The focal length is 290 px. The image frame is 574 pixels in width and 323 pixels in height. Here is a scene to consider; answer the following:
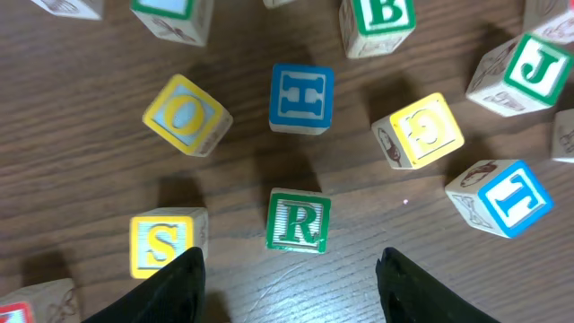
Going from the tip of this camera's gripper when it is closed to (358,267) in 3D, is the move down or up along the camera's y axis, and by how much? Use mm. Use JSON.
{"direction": "down", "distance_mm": 29}

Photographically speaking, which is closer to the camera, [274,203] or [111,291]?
[274,203]

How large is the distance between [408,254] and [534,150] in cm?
10.1

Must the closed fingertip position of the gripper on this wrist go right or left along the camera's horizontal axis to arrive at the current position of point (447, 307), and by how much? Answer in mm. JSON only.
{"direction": "right", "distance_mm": 34}

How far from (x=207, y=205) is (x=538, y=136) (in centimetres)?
20.6

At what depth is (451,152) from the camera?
176 mm

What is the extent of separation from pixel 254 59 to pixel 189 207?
94mm

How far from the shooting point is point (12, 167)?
0.166 metres

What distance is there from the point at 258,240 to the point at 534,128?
182 mm

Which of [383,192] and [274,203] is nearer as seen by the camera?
[274,203]

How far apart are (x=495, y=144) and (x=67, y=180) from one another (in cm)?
25.6

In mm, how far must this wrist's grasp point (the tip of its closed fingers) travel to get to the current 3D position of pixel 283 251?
78

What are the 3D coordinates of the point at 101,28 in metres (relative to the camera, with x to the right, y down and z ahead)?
(-0.110, -0.079, 0.170)

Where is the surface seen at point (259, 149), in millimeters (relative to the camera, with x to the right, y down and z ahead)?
(-17, -7, 172)

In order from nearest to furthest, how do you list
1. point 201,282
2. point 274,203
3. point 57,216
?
point 201,282 → point 274,203 → point 57,216

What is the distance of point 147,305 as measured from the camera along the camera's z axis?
60 mm

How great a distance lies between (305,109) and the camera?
143mm

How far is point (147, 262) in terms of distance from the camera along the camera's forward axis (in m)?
0.139

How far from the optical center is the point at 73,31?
0.169 meters

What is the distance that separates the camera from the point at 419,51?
176 millimetres

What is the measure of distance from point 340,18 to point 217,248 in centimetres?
15.4

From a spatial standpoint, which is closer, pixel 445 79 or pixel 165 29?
pixel 165 29

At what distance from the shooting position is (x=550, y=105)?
147 mm

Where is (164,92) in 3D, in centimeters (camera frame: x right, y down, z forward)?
(-6.0, -3.3, 14.1)

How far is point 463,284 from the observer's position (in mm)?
174

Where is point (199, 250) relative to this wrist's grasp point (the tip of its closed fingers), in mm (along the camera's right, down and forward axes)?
(-27, -6, -3)

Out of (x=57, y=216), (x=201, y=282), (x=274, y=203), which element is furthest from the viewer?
(x=57, y=216)
